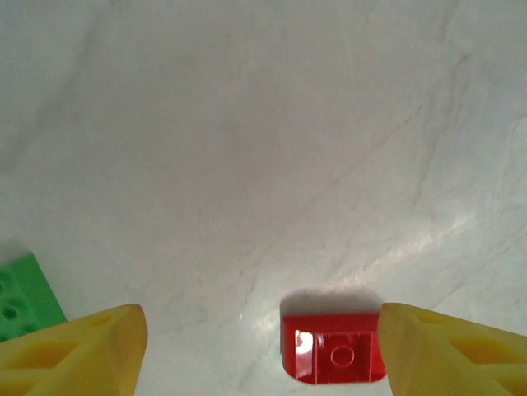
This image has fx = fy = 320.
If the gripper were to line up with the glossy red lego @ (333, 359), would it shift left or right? right
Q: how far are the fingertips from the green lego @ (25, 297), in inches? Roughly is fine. roughly 6 in
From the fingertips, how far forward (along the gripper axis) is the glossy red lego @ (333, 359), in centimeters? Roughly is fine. roughly 5 cm
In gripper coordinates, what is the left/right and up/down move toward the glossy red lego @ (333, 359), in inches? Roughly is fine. right: 2 in; down: 3 in
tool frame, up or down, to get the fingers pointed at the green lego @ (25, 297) down
